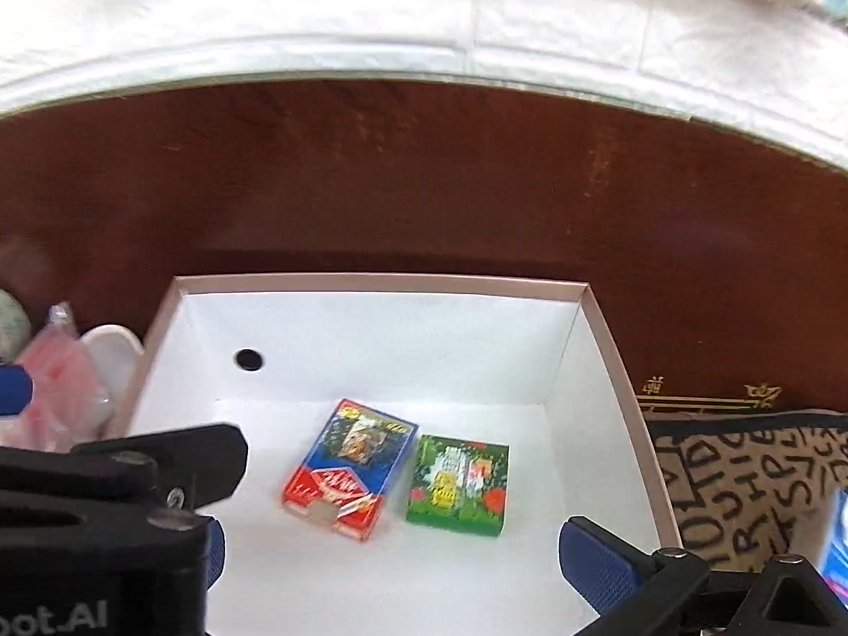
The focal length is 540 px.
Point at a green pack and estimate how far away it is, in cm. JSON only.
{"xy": [457, 484], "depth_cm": 33.5}
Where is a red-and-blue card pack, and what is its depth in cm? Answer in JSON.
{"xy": [350, 469], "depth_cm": 34.5}
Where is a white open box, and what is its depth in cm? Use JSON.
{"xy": [380, 282], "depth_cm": 32.0}
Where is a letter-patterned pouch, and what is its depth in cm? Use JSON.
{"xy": [795, 488], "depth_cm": 34.7}
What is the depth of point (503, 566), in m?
0.32
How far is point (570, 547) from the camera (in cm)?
12.6
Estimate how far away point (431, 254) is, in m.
0.32
